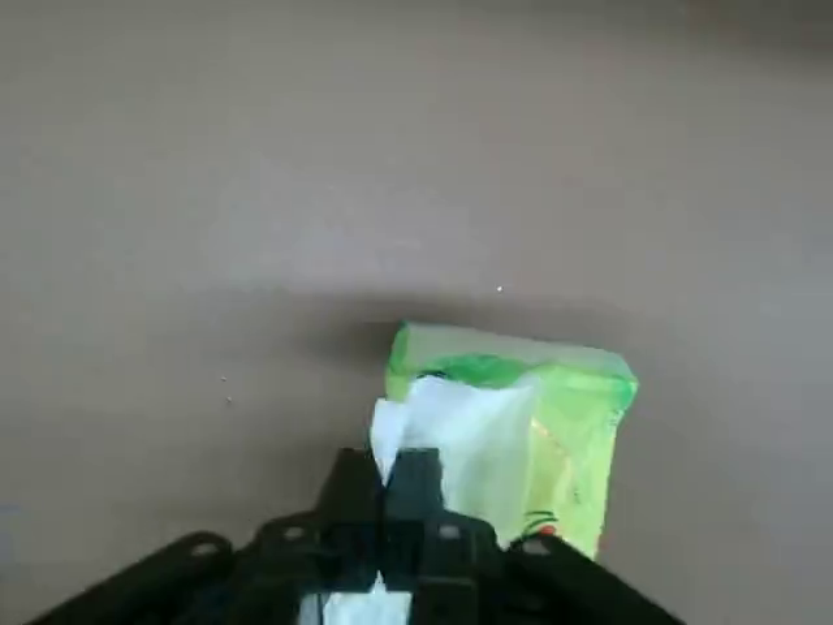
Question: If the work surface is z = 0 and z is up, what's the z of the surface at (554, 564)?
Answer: It's 14.8 centimeters up.

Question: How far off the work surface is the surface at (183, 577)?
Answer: Its height is 14.8 centimeters.

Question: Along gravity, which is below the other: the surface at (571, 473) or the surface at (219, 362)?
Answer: The surface at (219, 362) is lower.

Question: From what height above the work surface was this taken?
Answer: The camera is at 23.7 centimeters.

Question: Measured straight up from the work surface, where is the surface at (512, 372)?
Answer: It's 6.4 centimeters up.

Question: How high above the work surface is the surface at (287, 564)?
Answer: Its height is 14.6 centimeters.

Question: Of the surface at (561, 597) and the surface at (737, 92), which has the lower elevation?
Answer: It's the surface at (737, 92).

